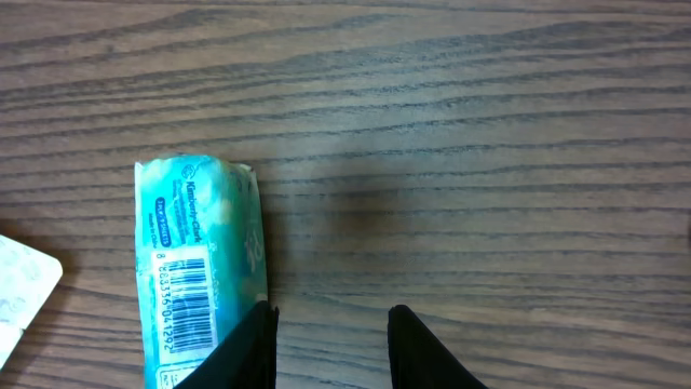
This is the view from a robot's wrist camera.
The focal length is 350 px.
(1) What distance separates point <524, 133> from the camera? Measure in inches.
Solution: The photo places point <524, 133> at a depth of 5.6 in.
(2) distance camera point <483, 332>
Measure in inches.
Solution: From the lens, point <483, 332> is about 5.7 in away.
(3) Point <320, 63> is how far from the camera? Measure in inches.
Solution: The range from the camera to point <320, 63> is 5.8 in.
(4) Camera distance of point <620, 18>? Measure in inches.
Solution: In camera coordinates, point <620, 18> has a depth of 5.5 in.
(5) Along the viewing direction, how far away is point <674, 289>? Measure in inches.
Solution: Relative to the camera, point <674, 289> sits at a depth of 5.5 in.
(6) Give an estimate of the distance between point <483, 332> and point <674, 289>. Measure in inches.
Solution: The 3D distance between point <483, 332> and point <674, 289> comes to 3.1 in.
